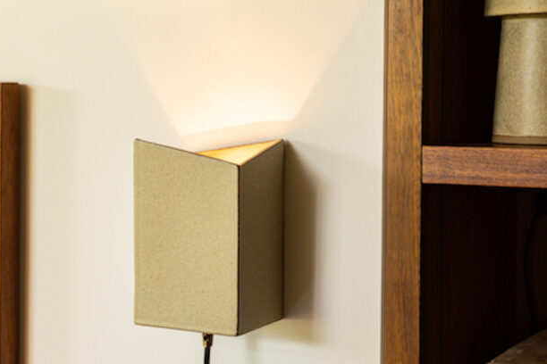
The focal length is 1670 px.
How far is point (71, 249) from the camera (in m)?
1.968
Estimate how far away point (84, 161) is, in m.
1.958
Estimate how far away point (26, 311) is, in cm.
199.9
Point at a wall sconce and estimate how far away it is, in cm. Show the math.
Pixel: (208, 238)
Endpoints: (206, 331), (211, 149)
Size in the image = sqrt((211 - 206)**2 + (331 - 149)**2) = 182 px
Real size ~ 19.0 cm
Depth = focal length * real size / size in the image = 1670 * 19.0 / 182 = 174.3 cm
